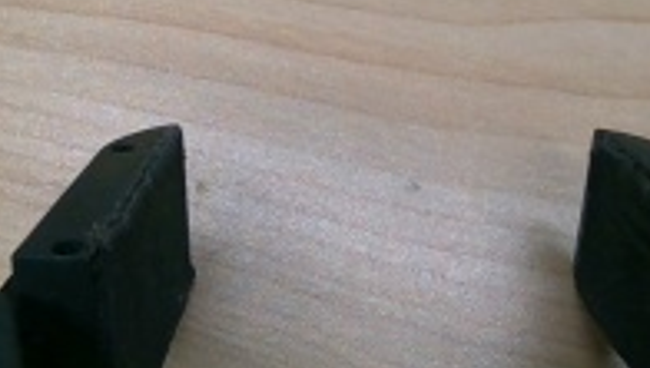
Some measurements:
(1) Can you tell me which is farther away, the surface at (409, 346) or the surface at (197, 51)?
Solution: the surface at (197, 51)
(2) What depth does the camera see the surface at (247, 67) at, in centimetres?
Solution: ~12.8 cm
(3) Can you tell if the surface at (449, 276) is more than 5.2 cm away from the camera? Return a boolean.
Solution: true
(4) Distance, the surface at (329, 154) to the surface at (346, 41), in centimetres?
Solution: ~2.3 cm
